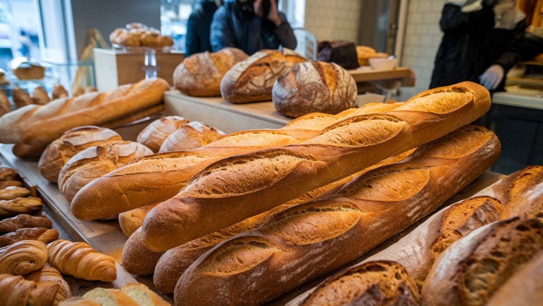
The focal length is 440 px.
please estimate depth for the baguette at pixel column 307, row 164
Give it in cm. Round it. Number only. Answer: 66
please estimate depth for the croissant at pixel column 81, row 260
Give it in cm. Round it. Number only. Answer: 68
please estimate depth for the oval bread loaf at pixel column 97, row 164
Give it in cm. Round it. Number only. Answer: 87
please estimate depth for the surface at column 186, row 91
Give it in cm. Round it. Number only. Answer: 131
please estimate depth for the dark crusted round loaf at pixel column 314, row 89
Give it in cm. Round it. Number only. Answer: 103
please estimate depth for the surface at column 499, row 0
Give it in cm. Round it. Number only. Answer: 149
